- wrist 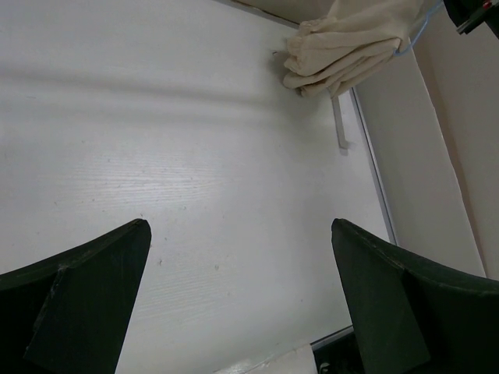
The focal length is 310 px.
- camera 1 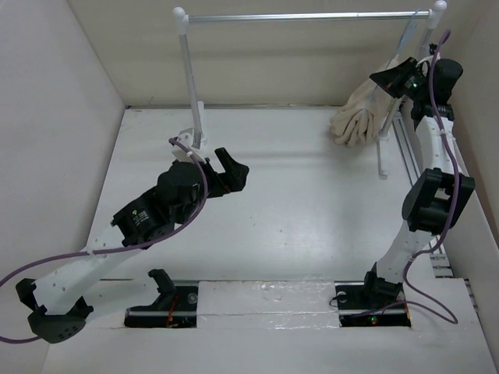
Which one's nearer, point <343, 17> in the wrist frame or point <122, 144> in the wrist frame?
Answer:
Point <122, 144> in the wrist frame is closer to the camera.
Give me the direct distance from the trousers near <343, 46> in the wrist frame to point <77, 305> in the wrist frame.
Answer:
My estimate is 59.0 cm.
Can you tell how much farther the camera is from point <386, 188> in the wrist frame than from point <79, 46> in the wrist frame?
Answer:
About 37.0 cm.
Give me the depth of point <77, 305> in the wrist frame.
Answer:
I'd say 8.8 cm.
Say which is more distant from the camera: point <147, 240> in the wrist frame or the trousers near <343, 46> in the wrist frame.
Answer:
It would be the trousers near <343, 46> in the wrist frame.
